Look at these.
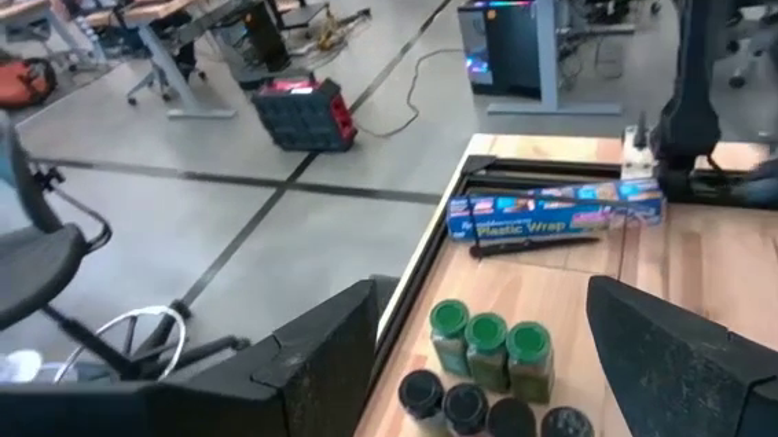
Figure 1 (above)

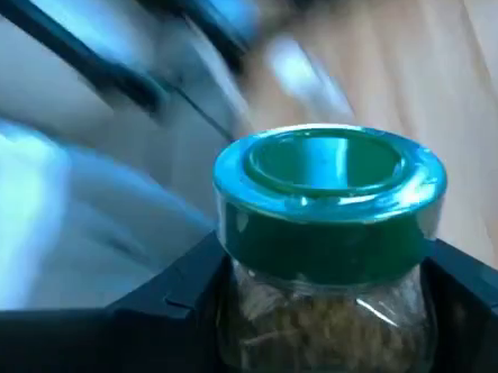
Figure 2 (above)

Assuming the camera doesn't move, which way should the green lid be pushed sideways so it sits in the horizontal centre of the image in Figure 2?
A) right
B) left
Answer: B
